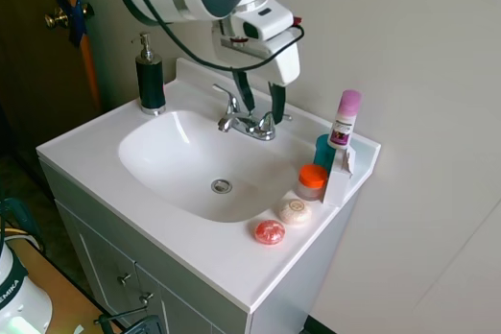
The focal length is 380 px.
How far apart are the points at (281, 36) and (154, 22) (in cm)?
19.1
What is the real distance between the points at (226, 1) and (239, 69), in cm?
21.8
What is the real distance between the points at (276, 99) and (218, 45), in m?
0.154
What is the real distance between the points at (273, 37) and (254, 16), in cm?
4.0
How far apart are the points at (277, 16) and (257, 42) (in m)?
0.046
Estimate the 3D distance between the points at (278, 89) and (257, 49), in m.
0.077
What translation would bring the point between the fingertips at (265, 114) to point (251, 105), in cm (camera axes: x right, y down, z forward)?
-2.5, -2.5, 2.2
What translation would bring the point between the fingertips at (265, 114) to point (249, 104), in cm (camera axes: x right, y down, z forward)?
-3.1, -2.5, 1.7
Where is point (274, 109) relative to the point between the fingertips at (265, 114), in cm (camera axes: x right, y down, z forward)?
1.0, 0.5, -5.8
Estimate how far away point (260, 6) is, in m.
0.567
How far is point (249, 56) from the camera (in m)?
0.632
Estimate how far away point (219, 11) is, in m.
0.495
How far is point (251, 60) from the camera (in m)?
0.633
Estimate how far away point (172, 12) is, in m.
0.517
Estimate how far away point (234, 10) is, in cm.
56.5
